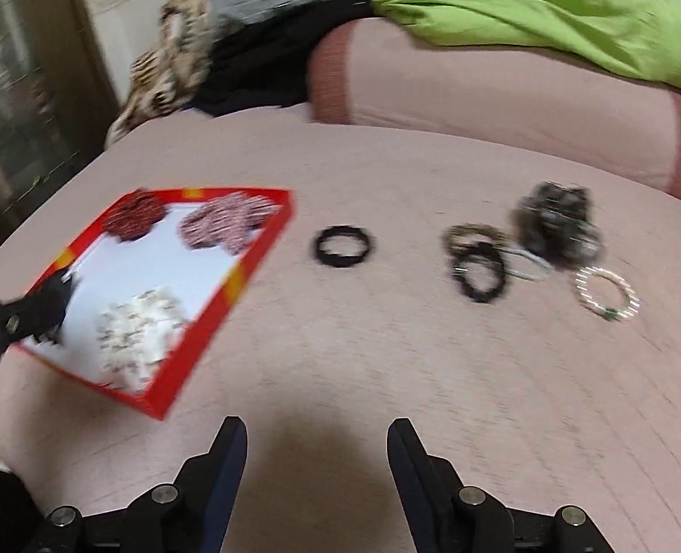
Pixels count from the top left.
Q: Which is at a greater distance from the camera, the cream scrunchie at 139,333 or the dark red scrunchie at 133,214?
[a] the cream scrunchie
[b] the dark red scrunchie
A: b
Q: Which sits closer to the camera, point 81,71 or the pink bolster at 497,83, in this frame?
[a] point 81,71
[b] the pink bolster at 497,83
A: b
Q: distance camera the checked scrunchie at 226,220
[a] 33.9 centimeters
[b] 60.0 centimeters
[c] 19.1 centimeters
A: a
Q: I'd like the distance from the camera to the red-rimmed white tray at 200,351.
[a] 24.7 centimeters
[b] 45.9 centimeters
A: a
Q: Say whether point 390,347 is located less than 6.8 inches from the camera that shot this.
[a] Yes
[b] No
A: b
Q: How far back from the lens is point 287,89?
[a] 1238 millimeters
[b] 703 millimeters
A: b
